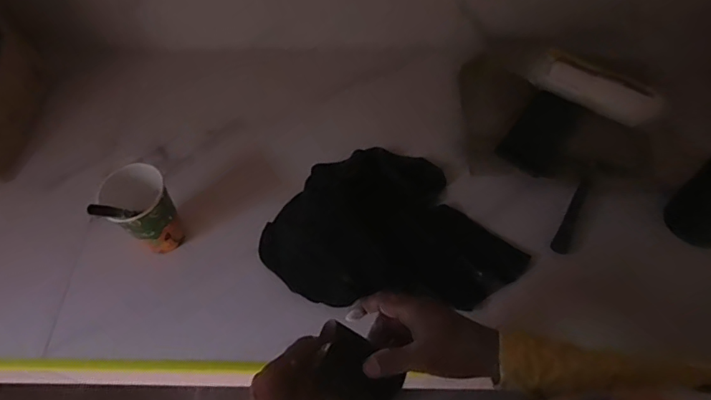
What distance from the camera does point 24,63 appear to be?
2.910 feet

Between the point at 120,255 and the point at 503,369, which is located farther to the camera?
the point at 120,255

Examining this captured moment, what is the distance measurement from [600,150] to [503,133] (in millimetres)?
165

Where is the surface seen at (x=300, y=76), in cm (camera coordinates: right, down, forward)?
(-10.1, -22.8, 91.4)

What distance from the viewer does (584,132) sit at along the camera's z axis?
0.81 m

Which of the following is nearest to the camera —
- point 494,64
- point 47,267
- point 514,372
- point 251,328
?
point 514,372

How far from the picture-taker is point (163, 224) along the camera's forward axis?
69.7 centimetres

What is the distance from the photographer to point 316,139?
2.965 feet

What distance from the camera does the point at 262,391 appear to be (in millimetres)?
423

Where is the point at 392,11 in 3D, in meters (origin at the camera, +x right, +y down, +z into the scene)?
(0.063, -0.322, 0.844)

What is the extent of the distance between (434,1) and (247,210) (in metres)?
0.48

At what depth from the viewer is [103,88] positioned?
920 mm

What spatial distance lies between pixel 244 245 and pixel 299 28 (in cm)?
39.8

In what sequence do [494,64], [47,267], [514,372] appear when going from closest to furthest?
1. [514,372]
2. [47,267]
3. [494,64]

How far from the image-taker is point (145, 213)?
671 mm

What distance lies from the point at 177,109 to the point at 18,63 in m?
0.29

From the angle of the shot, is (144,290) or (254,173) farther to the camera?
(254,173)

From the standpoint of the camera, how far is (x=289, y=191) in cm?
87.6

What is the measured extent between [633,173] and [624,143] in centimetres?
5.4

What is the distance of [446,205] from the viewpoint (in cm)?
77.4

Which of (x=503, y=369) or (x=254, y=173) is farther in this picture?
(x=254, y=173)

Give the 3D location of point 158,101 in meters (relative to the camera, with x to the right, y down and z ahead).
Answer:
(-0.361, -0.181, 0.909)

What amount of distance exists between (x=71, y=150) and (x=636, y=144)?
95.7cm
